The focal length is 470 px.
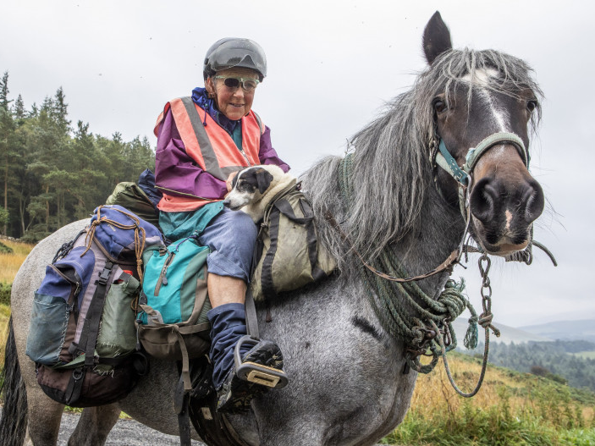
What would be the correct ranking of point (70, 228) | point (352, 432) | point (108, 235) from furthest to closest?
point (70, 228) > point (108, 235) > point (352, 432)

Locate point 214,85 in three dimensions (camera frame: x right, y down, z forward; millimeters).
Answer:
(-572, -945, 3260)

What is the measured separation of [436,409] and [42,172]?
51.0 metres

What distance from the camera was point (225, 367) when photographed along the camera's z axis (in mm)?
2276

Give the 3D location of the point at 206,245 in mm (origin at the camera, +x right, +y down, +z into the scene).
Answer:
(-522, 127, 2723)

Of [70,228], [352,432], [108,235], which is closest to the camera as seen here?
[352,432]

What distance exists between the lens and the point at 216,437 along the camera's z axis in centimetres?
278

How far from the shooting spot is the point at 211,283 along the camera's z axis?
252 centimetres

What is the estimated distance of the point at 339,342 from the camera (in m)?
2.37

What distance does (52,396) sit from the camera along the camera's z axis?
271cm

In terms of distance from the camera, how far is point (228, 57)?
10.1 ft

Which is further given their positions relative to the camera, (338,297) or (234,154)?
(234,154)

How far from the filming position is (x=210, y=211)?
280 cm

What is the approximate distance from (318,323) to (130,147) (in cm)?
5598

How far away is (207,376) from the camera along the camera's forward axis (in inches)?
103

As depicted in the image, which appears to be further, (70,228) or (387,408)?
(70,228)

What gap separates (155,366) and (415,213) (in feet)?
6.01

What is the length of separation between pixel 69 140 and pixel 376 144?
58.8 metres

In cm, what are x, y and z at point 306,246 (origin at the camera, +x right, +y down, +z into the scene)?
(5, 12, 246)

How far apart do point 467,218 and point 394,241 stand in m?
0.47

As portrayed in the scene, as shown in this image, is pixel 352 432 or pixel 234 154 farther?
pixel 234 154

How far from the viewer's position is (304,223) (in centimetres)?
253

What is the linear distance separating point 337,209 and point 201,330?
1011 mm
